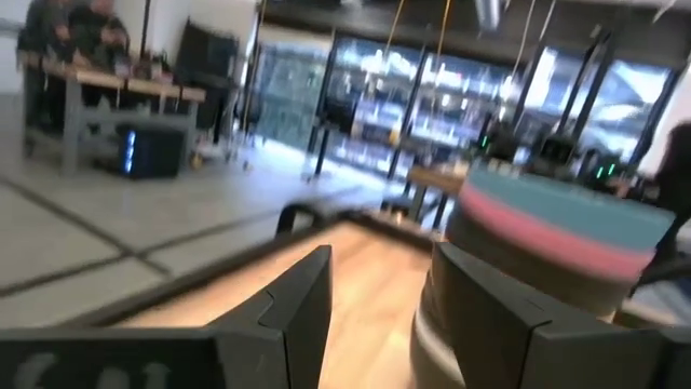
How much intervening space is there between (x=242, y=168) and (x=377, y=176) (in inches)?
66.25

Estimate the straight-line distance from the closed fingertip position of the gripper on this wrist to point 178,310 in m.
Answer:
0.362

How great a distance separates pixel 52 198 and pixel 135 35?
191.5 centimetres

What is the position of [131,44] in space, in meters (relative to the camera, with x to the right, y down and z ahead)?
(-2.110, -1.483, 3.353)

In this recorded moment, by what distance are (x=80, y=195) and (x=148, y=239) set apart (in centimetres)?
84.6

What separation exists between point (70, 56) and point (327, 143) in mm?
2662

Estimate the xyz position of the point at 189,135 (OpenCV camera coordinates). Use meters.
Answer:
(-1.550, -0.606, 3.386)

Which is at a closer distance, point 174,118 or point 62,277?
point 62,277

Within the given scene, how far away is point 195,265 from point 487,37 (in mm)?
3787

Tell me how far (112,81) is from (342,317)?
10.202ft

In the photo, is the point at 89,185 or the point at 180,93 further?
the point at 180,93

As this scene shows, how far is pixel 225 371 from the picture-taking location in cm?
3.8

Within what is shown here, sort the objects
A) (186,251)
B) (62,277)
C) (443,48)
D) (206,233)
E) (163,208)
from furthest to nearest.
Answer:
(443,48)
(163,208)
(206,233)
(186,251)
(62,277)

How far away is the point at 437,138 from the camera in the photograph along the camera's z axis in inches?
164.46

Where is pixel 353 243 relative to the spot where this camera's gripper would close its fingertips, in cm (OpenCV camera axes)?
(0.0, 7.4, 60.5)

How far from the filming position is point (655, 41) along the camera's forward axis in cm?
362.1

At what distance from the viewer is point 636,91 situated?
3714mm

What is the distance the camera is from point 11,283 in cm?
152.6

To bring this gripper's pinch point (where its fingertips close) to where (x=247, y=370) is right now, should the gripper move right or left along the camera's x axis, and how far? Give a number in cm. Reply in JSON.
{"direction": "left", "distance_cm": 2.3}

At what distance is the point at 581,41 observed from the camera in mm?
3700

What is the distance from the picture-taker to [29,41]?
268.0 centimetres

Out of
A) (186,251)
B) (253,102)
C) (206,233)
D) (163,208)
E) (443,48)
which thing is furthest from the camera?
(253,102)

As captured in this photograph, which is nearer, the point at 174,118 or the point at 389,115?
the point at 174,118

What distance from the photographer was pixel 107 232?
6.943 ft

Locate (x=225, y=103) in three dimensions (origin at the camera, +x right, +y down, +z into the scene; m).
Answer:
(-1.465, -1.121, 4.125)

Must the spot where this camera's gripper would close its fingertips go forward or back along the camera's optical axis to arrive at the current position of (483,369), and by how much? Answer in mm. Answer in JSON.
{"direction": "back", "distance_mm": 34}

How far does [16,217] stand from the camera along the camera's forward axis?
2.042 m
